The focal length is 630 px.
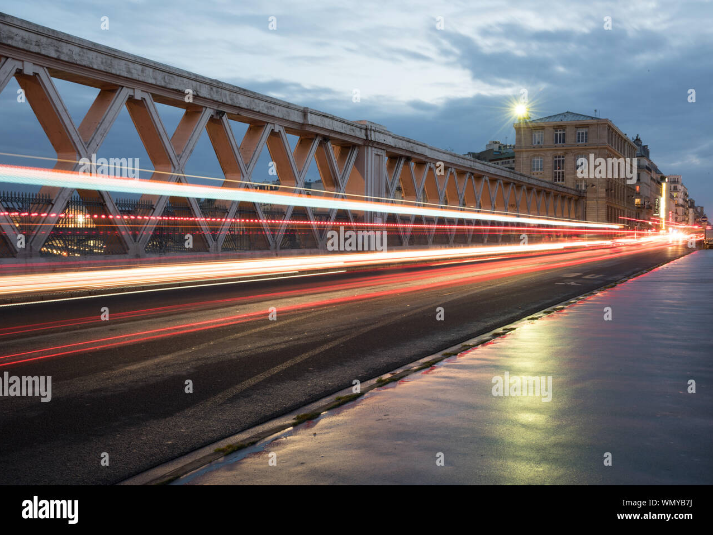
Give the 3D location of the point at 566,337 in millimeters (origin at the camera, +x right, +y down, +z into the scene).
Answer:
(3063, 1028, 9232)

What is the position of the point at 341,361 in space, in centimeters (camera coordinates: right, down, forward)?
(-19, 122, 823)

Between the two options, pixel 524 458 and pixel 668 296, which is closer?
pixel 524 458

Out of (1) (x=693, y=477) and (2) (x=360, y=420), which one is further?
(2) (x=360, y=420)

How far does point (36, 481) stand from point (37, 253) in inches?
654

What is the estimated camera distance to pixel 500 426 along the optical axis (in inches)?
197

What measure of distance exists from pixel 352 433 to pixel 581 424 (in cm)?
183

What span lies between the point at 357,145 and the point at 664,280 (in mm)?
22795

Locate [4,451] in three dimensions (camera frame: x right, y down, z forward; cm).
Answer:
(-268, 140, 481)

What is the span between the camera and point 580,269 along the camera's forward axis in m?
28.3

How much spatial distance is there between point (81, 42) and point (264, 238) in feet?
39.4

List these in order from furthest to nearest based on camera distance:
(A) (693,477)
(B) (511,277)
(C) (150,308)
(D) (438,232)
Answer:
(D) (438,232)
(B) (511,277)
(C) (150,308)
(A) (693,477)

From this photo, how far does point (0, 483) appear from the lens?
4.19 meters

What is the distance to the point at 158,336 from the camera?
9.99 metres

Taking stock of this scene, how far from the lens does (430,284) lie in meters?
20.1

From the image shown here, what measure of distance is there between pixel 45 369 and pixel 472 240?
52770mm

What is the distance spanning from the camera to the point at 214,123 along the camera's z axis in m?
28.5

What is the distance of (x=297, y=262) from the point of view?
25.7 m

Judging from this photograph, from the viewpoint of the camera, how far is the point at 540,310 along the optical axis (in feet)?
44.2

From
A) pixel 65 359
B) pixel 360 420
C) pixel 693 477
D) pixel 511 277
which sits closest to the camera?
pixel 693 477

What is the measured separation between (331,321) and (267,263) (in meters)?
13.0

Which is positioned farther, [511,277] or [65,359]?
[511,277]

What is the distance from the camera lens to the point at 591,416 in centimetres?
528
